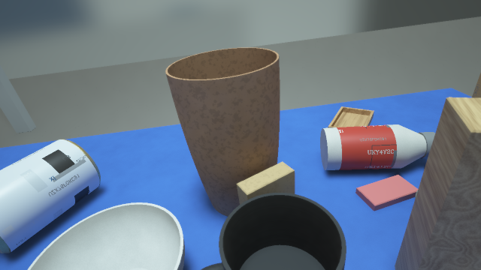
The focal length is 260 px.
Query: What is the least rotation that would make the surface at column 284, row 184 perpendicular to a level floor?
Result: 0°.
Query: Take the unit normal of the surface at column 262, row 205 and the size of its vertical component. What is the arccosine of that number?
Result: 90°.
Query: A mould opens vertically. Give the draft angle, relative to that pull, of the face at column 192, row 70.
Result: 0°.
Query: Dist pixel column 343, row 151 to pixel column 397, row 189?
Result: 6.3 cm.
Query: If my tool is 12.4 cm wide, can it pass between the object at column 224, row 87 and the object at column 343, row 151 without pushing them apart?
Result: No.
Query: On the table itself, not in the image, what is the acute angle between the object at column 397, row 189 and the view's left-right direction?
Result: 17°.
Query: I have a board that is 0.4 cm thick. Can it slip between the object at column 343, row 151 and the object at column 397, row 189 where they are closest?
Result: Yes.
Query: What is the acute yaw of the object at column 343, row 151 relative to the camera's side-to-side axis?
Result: 6°.
